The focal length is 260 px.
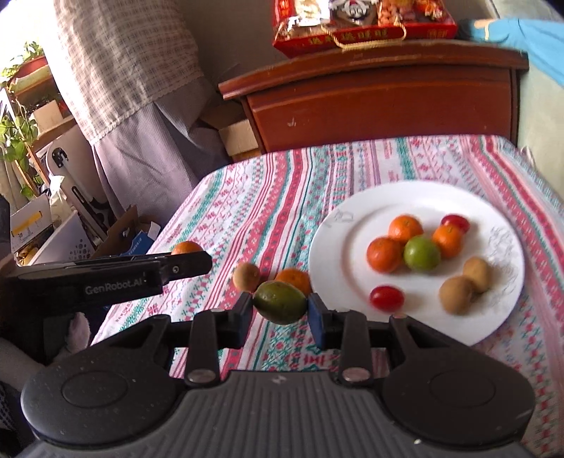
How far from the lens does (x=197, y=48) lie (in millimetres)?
568

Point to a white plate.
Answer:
(501,317)

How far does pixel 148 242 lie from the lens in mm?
563

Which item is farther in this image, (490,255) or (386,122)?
(386,122)

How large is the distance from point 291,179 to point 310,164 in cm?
4.2

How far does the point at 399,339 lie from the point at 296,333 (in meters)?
0.142

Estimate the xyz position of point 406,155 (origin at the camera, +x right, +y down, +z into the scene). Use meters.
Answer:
(0.189, -0.121, 0.341)

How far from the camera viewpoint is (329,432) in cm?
3.9

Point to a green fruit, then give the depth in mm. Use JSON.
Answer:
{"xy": [422, 253], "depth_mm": 185}

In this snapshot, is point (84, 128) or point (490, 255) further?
point (84, 128)

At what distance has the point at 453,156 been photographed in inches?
11.84

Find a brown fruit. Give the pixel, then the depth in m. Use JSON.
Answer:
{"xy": [246, 277], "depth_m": 0.245}

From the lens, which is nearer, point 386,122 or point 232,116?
point 386,122

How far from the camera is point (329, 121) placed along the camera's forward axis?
371 millimetres

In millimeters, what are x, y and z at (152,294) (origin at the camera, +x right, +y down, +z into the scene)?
(-69, 32, 131)

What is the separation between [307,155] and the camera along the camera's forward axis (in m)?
0.396

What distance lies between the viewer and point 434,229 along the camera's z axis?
0.746 feet

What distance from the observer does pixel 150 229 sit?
567 millimetres

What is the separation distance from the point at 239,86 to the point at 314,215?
0.238 metres

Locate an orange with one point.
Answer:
(294, 278)

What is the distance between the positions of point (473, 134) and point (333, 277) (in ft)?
1.098
